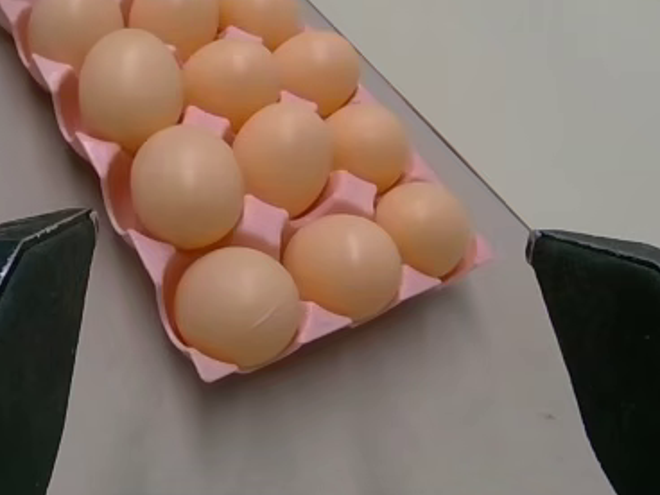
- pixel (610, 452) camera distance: 0.087 m
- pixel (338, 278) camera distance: 0.242 m
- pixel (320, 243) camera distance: 0.248 m
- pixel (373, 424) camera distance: 0.253 m
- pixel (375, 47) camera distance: 0.426 m
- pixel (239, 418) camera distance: 0.237 m
